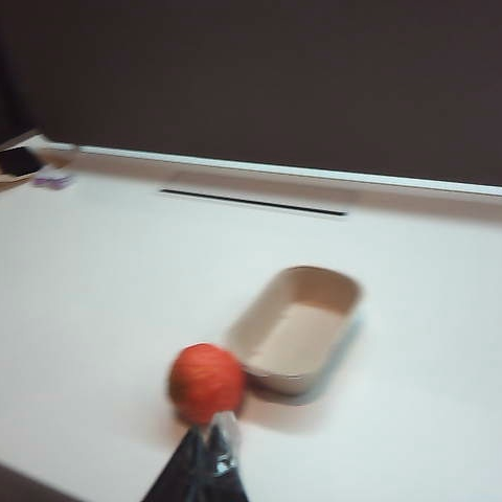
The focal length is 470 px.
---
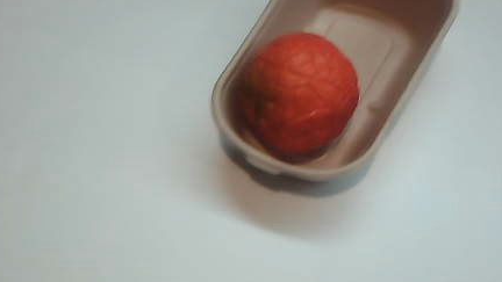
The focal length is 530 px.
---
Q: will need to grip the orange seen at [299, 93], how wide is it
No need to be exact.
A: Approximately 0.07 metres
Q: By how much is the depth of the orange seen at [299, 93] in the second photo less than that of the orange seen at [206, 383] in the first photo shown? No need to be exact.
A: 0.13 metres
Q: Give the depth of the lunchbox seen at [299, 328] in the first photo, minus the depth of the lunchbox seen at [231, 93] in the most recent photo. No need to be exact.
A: 0.23 metres
